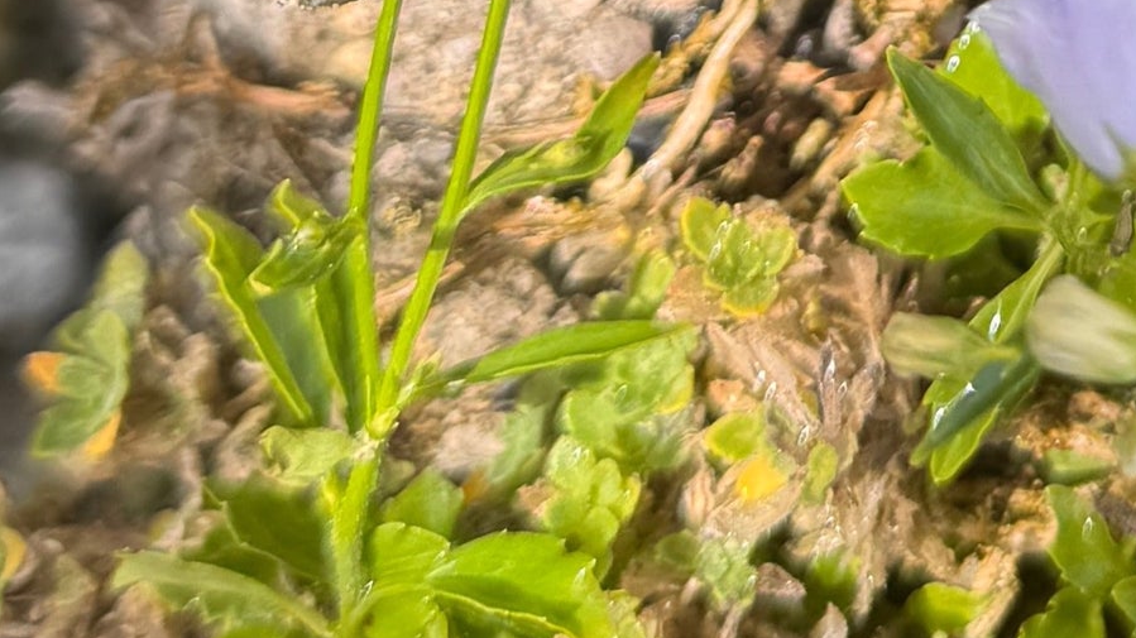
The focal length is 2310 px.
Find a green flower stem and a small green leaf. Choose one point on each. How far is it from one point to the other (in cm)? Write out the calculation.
Green flower stem: at (471, 119), depth ≈ 25.5 cm
Small green leaf: at (551, 353), depth ≈ 27.6 cm
Offset across the image ≈ 2.8 cm
Depth offset = 27.6 - 25.5 = 2.1 cm
Total distance = √(offset across the image² + depth offset²) = √(2.8² + 2.1²) = 3.5 cm
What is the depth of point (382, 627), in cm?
27.7
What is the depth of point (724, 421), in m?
0.30
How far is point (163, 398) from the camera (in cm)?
29.6
